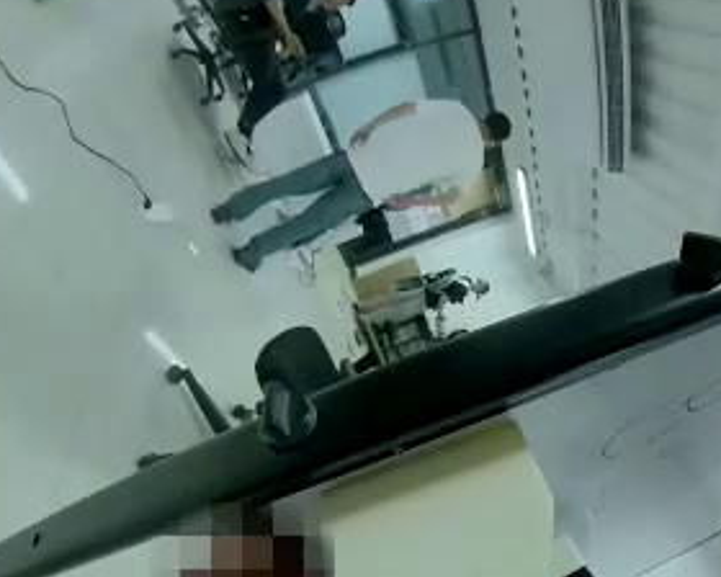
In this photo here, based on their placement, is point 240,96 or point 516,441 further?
point 240,96

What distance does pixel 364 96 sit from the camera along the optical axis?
4.69m

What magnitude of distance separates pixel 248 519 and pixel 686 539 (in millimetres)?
1105

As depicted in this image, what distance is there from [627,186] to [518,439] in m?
3.52

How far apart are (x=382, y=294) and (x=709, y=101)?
3949mm

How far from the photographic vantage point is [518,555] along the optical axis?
0.12 meters

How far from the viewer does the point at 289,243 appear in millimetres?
2472

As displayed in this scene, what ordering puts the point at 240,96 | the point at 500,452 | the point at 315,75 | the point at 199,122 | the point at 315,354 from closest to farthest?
the point at 500,452 → the point at 315,354 → the point at 199,122 → the point at 240,96 → the point at 315,75

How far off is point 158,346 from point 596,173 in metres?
3.65

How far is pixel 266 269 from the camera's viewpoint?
2.87 m

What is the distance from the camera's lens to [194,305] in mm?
1838

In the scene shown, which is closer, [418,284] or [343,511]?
[343,511]

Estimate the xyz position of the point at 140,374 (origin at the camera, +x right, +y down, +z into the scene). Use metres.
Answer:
(-0.754, 0.249, 1.312)

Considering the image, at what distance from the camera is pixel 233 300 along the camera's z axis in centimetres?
221.0

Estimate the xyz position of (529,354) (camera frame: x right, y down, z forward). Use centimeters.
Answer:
(6.9, 2.5, 15.0)

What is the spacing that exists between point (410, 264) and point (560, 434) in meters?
5.53

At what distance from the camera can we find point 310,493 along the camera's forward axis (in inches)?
6.86

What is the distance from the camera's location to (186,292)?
5.992 feet

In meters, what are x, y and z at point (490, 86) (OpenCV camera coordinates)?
(1.425, -2.570, 4.652)

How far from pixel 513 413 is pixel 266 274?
2753mm

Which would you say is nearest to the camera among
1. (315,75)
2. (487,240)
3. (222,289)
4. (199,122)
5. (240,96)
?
(222,289)

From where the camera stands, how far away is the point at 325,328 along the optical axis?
3568 mm

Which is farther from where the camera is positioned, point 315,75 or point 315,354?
point 315,75
